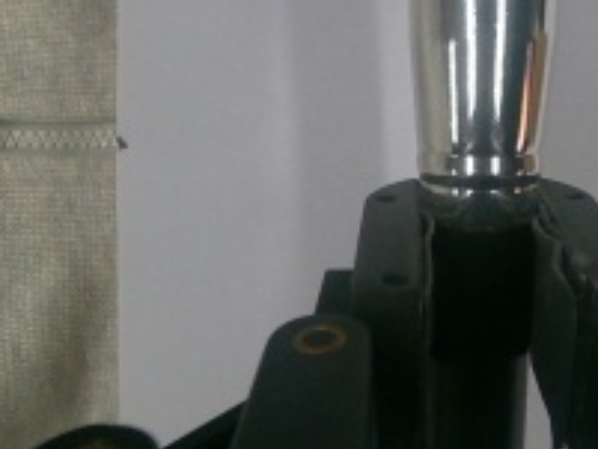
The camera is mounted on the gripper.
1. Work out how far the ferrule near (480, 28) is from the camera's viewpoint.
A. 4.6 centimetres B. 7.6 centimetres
B
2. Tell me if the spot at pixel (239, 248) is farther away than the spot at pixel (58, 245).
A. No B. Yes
A
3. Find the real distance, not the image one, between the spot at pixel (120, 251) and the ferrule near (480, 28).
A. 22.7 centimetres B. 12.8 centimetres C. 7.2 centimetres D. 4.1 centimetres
B
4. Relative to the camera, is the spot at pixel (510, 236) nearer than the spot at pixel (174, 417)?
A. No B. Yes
B
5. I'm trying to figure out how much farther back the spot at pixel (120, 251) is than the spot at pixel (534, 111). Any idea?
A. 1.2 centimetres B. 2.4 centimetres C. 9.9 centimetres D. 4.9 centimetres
C
